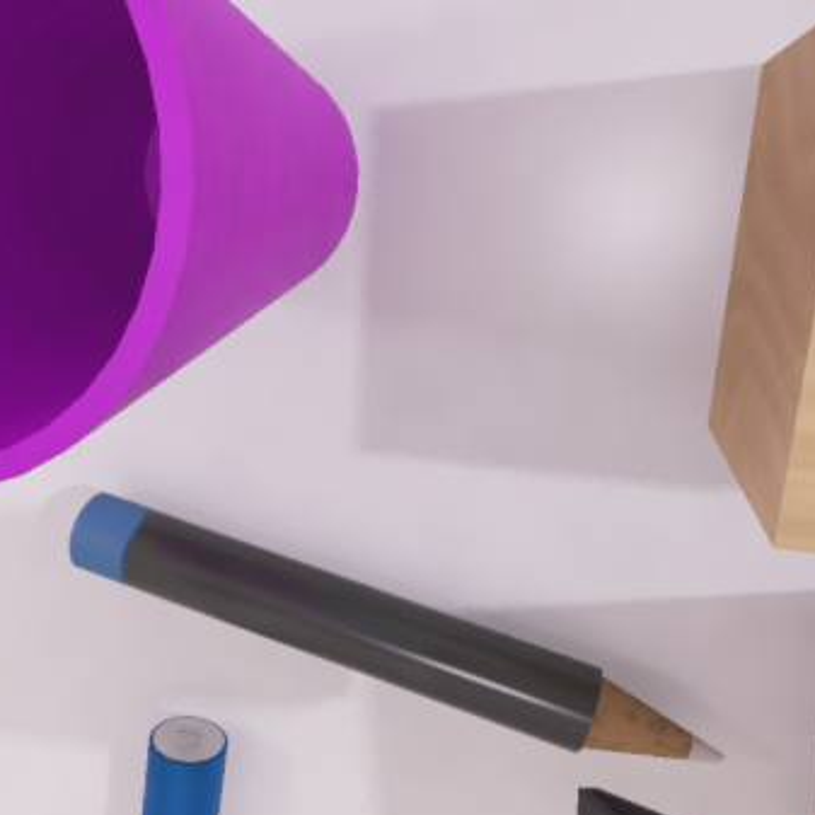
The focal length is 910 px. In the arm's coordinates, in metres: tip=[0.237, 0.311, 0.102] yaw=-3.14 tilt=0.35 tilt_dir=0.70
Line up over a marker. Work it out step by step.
Marker: pixel (373, 632)
Where the gripper would land: (334, 663)
Error right in the picture: about 0.008 m
Error up in the picture: about 0.010 m
Picture right, in the arm's axes = (cos(yaw), sin(yaw)) = (cos(-3.14), sin(-3.14)) = (-1.000, -0.002)
Picture up, in the arm's axes = (-sin(yaw), cos(yaw)) = (0.002, -1.000)
Move = error right * picture right + error up * picture up = 0.008 * (-1.000, -0.002) + 0.010 * (0.002, -1.000) = (-0.008, -0.010) m
New position = tip + move = (0.237, 0.311) + (-0.008, -0.010) = (0.229, 0.301) m
Distance to move = sqrt((-0.008)^2 + (-0.010)^2) = 0.013 m
Already lined up (within 0.02 m)? 0.013 < 0.02, so yes
